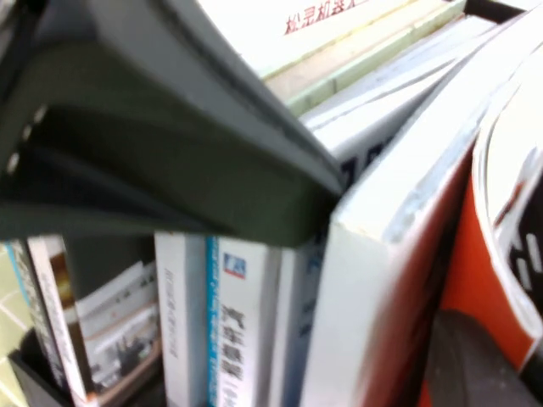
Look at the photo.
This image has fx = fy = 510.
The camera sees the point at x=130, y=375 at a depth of 0.25 meters.
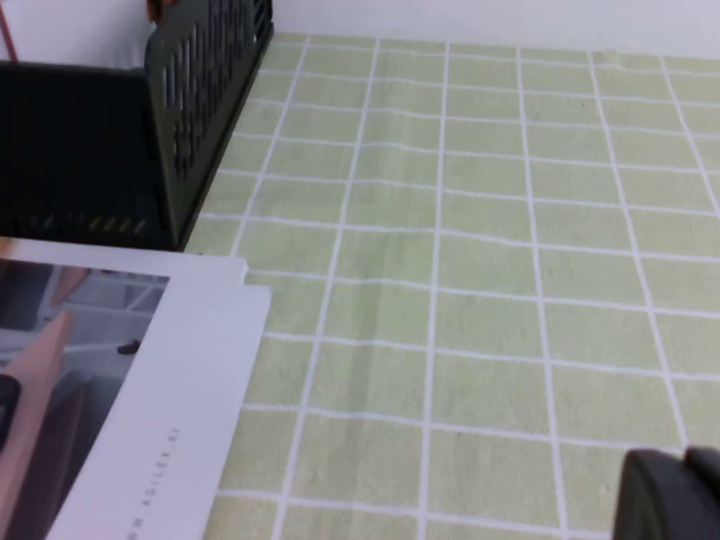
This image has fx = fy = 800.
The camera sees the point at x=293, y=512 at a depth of 0.28 meters.
